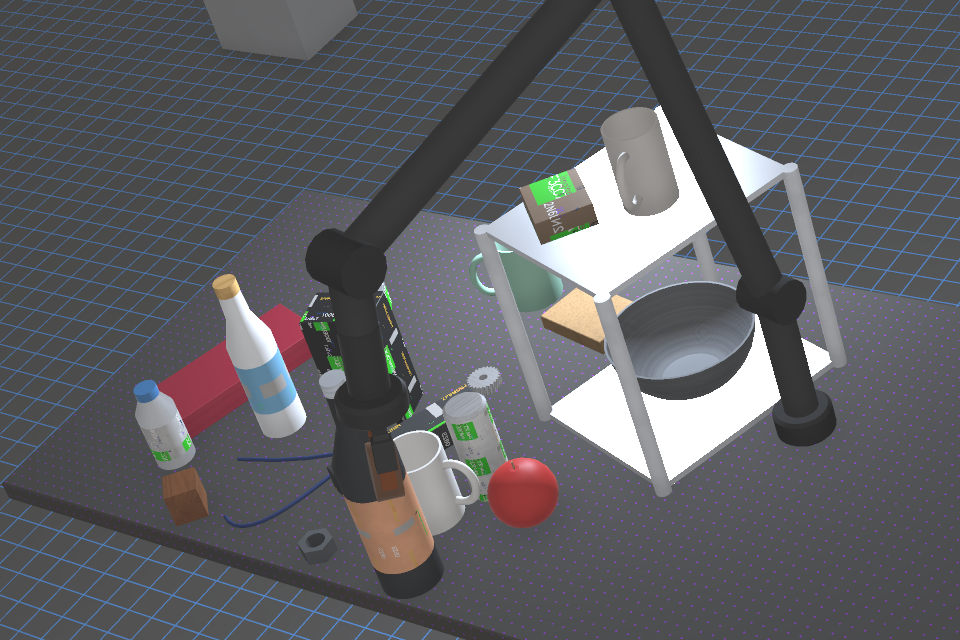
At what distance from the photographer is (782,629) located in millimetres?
2669

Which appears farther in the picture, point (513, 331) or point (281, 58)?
point (281, 58)

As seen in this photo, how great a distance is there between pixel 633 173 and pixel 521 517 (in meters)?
0.416

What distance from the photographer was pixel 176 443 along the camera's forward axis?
3.187 meters

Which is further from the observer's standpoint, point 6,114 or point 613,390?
point 6,114

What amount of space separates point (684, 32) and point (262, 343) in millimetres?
2367

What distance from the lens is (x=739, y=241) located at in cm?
272.2

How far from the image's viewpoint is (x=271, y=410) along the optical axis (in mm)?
3168

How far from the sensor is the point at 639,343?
120.91 inches

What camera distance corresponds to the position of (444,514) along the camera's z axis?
9.656 feet

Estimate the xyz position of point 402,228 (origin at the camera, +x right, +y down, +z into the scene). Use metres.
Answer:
(-0.074, -0.087, 2.380)

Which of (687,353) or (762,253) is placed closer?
(762,253)

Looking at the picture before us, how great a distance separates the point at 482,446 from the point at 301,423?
1.188 feet

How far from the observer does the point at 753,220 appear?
8.920ft

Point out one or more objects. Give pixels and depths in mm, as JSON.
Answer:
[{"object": "bottle", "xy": [162, 427], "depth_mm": 3167}, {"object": "nut", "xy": [317, 546], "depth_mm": 2967}]

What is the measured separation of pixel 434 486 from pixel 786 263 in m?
1.757

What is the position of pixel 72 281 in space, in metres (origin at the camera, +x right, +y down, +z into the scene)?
(-0.844, -0.080, 5.192)

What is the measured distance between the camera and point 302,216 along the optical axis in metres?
3.602
